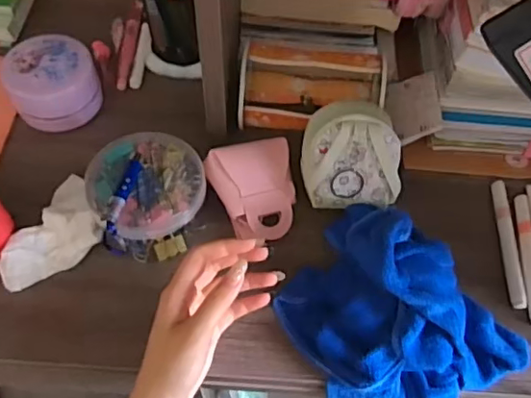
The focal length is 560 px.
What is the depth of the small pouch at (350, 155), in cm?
49.5
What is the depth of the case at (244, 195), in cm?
50.2
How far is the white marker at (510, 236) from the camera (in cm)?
51.5
